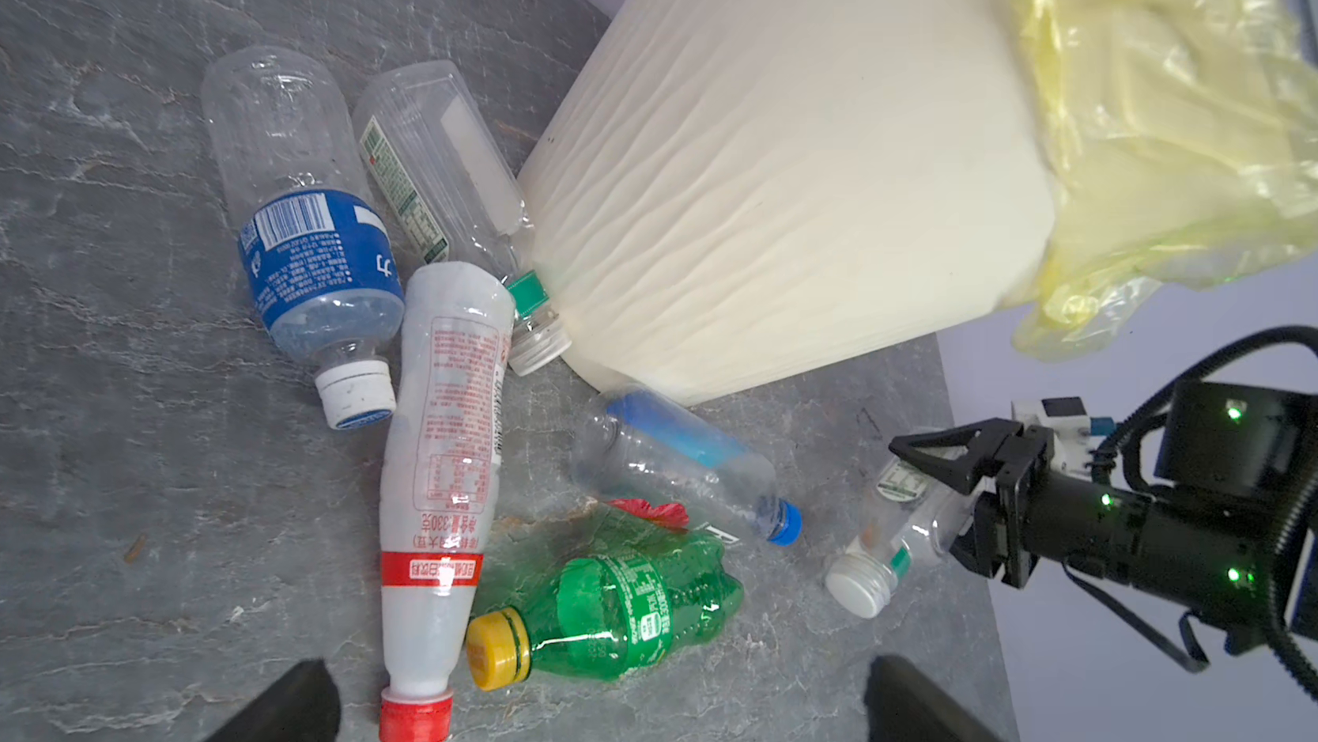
Q: If this photo were flipped left-to-right, on which side would the red cap seen at (413, 724) appear, left or right?
A: Right
Q: Is the statement that the blue-labelled bottle seen at (313, 243) outsizes the yellow cap seen at (497, 645) in real life untrue?
A: No
Q: If you read the image row by row starting at the bottom edge, which of the blue-labelled bottle seen at (313, 243) or the yellow cap seen at (497, 645) comes up first?
A: The yellow cap
